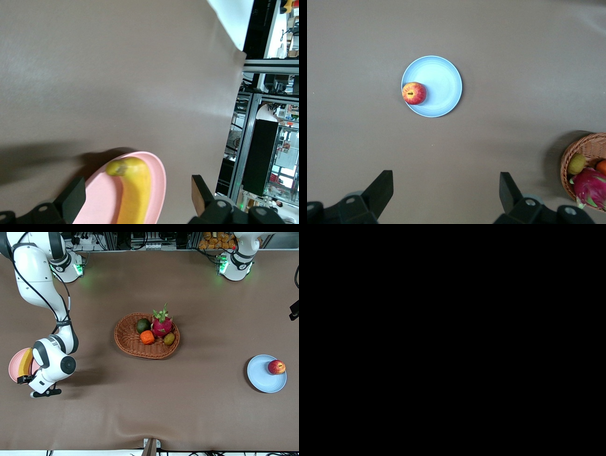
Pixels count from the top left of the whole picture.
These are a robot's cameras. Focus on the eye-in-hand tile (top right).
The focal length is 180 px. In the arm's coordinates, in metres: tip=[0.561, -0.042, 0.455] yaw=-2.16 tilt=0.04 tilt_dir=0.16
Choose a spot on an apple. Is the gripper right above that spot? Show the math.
Apple: at (413, 92)
Going straight down, the gripper lands at: (458, 124)
Error right in the image ≈ -0.137 m
Error up in the image ≈ 0.107 m
Image right, in the arm's axes = (cos(yaw), sin(yaw)) = (cos(-2.16), sin(-2.16)) = (-0.556, -0.831)
Image up, in the arm's axes = (-sin(yaw), cos(yaw)) = (0.831, -0.556)
Move = error right × image right + error up × image up = -0.137 × (-0.556, -0.831) + 0.107 × (0.831, -0.556) = (0.165, 0.054) m
Target = tip + move = (0.561, -0.042) + (0.165, 0.054) = (0.726, 0.012) m
Distance to move = √(0.165² + 0.054²) = 0.174 m
Lined up (within 0.02 m)? 0.174 ≥ 0.02, so no
